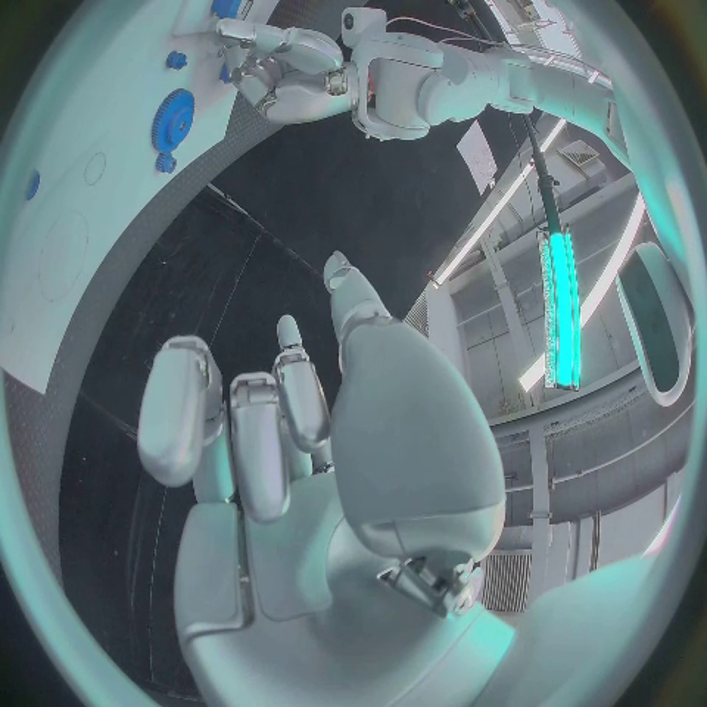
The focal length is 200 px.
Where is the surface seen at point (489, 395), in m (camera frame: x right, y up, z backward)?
(1.970, -0.474, -2.308)

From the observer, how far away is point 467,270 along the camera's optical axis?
8.386 ft

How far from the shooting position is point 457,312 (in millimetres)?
2817

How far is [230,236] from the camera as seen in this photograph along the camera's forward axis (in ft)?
2.305

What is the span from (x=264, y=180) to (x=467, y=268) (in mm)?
2887

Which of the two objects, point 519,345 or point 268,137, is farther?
point 519,345

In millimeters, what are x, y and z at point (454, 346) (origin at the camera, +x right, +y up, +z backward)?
(1428, 62, -2422)

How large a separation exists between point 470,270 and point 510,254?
732 millimetres

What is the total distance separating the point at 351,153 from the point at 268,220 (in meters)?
0.455

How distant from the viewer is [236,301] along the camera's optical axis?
2.374ft

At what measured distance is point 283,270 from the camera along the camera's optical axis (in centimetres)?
87.2

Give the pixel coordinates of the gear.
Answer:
[176,122]

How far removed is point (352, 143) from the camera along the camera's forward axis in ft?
2.320

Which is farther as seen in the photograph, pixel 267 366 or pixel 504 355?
pixel 504 355

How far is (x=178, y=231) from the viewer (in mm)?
546

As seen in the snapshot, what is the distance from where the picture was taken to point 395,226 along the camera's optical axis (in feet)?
3.149

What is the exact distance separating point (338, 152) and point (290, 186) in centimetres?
24.6

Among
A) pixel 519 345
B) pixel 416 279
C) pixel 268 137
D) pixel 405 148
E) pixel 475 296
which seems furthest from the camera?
pixel 475 296
